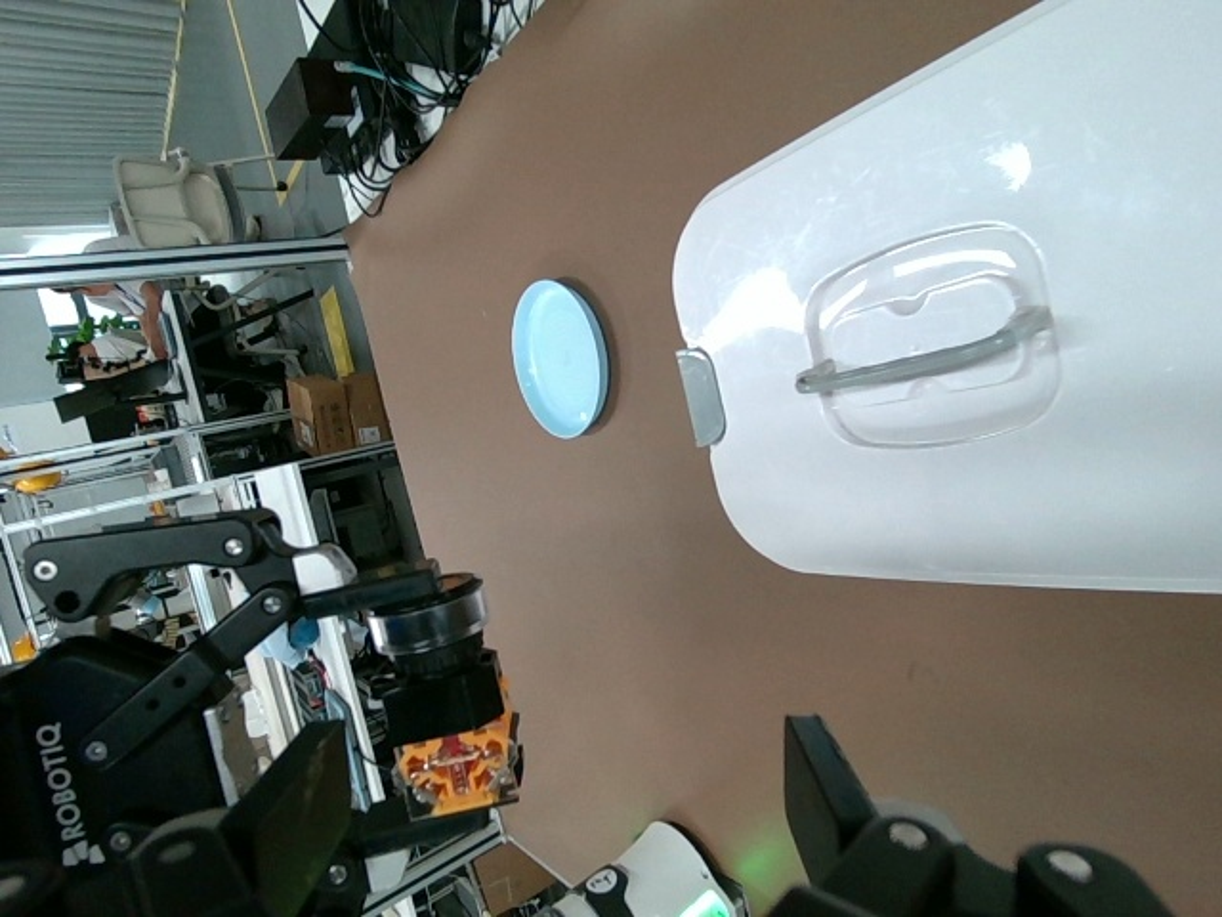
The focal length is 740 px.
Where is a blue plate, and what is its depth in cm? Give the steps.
Pixel: (562, 371)
Endpoints: (549, 281), (571, 437)
Size in pixels = √((571 − 549)² + (437 − 281)²) = 158 px
Real size ≈ 18.1 cm
Distance from the camera = focal length × real size / size in pixels = 740 × 18.1 / 158 = 84.8 cm
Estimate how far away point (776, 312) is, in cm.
41.4
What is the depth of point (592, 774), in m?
1.068
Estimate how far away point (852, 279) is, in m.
0.373
